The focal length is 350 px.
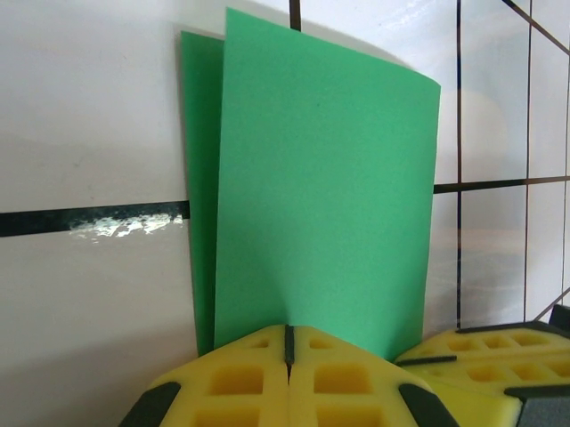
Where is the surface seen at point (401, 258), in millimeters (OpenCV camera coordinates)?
(44, 16, 130)

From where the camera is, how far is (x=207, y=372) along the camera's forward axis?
0.07 metres

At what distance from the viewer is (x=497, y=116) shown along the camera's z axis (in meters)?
0.19

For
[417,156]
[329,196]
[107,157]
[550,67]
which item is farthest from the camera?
[550,67]

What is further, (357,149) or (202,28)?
(357,149)

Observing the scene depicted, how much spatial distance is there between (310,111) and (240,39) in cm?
2.6

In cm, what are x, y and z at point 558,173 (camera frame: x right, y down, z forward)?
(21.8, -3.4, 27.6)

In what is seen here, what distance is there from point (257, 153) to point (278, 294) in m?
0.04

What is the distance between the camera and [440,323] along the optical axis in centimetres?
15.7

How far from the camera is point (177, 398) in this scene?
59mm

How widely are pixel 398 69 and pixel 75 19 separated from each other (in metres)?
0.09

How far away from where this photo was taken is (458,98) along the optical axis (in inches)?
6.26

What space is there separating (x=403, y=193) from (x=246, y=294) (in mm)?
71

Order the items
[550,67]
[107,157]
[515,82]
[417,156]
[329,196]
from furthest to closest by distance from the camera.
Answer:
[550,67] > [515,82] > [417,156] > [329,196] > [107,157]

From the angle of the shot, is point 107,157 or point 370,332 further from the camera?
point 370,332

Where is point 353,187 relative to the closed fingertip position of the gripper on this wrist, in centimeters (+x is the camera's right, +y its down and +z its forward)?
(2.0, -4.3, 1.5)

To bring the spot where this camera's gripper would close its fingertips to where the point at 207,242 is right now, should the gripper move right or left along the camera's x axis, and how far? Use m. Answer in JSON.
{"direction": "left", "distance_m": 0.019}

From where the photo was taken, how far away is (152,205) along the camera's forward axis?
0.07 m

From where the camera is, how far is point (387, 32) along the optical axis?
0.12m

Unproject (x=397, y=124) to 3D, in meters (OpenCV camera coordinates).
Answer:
(0.039, -0.031, 0.119)

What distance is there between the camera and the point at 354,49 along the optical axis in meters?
0.11

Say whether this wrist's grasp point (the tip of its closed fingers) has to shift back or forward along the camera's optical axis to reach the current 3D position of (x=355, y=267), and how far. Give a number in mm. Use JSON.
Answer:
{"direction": "forward", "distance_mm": 19}

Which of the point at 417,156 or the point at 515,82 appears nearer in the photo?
the point at 417,156

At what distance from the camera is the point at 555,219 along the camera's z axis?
27.6 cm

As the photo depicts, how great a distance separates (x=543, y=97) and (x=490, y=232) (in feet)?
0.41

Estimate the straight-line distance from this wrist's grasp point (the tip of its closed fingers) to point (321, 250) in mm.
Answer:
27

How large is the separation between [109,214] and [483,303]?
0.19 meters
